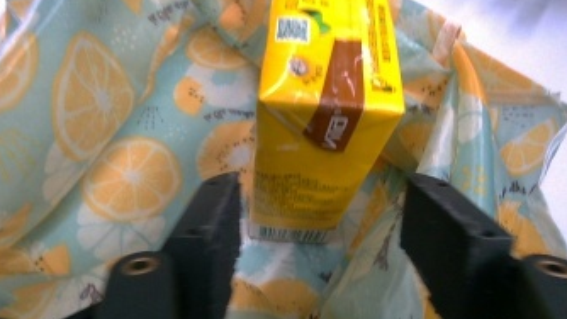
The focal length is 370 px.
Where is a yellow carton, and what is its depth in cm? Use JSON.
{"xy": [331, 92], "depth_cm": 9.8}
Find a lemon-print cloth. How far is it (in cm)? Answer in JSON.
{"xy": [101, 109], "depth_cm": 13.9}
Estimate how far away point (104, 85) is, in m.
0.141
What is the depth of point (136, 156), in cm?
19.8
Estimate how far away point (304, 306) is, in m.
0.172
